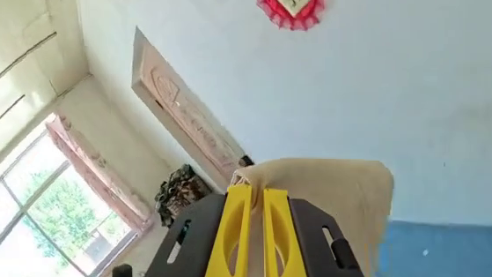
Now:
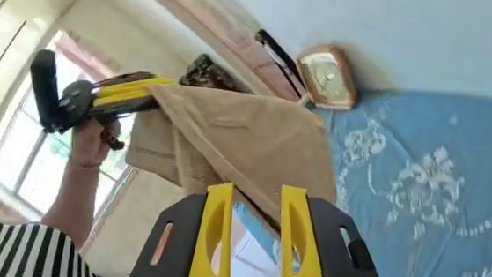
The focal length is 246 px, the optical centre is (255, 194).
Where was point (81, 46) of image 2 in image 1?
[71, 134]
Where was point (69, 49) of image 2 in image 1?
[58, 134]
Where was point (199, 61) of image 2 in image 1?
[182, 171]
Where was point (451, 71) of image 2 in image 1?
[422, 205]
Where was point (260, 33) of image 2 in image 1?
[243, 159]
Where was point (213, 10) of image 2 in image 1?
[202, 128]
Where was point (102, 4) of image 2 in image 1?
[97, 97]
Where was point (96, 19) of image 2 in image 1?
[89, 111]
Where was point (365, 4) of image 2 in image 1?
[346, 149]
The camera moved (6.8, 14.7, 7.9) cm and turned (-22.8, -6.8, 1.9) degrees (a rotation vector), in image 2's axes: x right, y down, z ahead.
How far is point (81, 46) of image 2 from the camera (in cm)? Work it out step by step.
In image 1: (71, 134)
Lens distortion: too large to triangulate
Estimated depth ≈ 236.9 cm
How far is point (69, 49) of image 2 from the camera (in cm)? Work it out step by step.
In image 1: (58, 134)
Lens distortion: too large to triangulate
Estimated depth ≈ 232.1 cm
